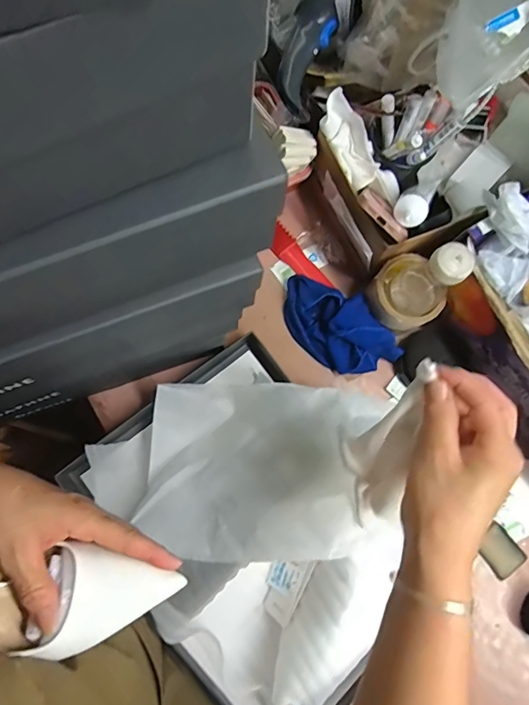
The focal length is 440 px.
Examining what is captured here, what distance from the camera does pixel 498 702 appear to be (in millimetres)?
546

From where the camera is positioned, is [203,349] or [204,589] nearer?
[204,589]

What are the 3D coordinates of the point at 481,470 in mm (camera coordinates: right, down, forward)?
(137, 75, 281)

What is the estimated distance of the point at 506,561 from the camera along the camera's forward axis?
1.850 feet

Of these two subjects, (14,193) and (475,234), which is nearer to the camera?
(14,193)

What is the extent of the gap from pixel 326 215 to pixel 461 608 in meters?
0.50

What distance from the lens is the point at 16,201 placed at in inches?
7.65

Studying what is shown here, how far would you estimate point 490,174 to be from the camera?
58.6 cm

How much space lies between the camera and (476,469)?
0.924 ft

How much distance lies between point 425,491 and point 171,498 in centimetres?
31.1

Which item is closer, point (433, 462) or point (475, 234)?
point (433, 462)

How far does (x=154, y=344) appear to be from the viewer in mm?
417

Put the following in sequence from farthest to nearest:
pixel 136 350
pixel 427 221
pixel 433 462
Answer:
pixel 427 221 → pixel 136 350 → pixel 433 462

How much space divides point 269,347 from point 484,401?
36.4 cm

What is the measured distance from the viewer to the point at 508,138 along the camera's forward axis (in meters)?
0.59

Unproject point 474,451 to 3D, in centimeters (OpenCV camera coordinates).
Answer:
(13.8, 6.5, 29.0)

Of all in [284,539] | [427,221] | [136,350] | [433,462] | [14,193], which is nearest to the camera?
[14,193]

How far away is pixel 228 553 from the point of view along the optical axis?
459 millimetres

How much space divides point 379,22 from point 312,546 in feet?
1.96

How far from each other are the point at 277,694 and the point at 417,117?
0.68 m

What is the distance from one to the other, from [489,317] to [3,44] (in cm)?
51.4

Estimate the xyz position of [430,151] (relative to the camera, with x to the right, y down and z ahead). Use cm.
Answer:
(20.6, -25.0, 53.9)

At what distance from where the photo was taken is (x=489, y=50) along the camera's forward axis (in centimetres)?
40.4
